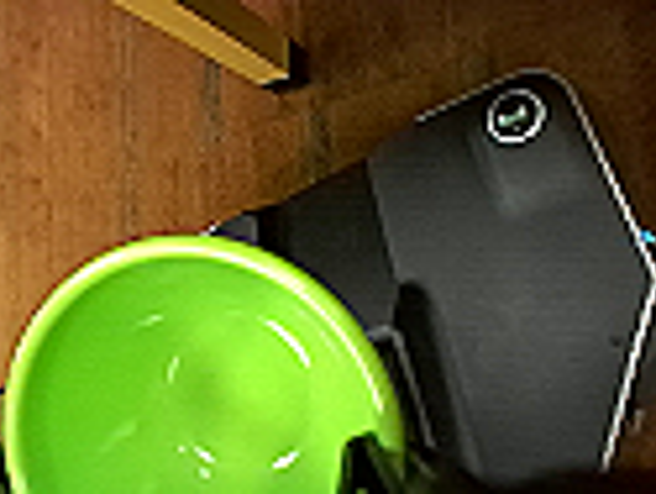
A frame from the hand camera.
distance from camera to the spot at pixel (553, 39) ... 72.9 centimetres
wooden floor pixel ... (44, 139)
